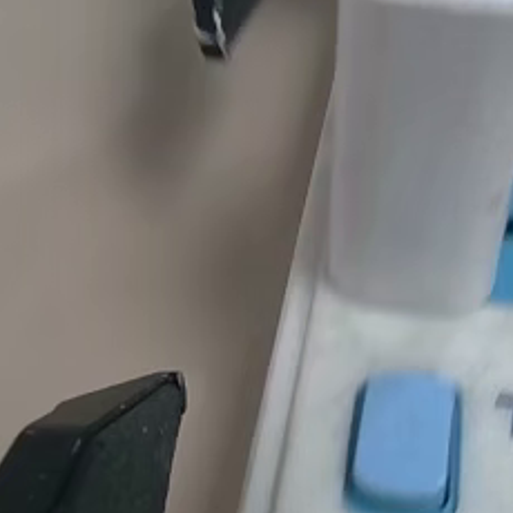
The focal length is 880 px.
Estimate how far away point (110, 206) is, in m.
0.171
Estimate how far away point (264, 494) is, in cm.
10.0
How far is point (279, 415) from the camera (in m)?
0.106
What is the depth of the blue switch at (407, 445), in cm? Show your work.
Real size: about 1.2 cm
Edges: (350, 443), (457, 448)
Apparent size = sqrt((457 - 350)^2 + (448 - 443)^2) = 107 px
Depth = focal length * real size / apparent size = 880 * 1.2 / 107 = 9.9 cm
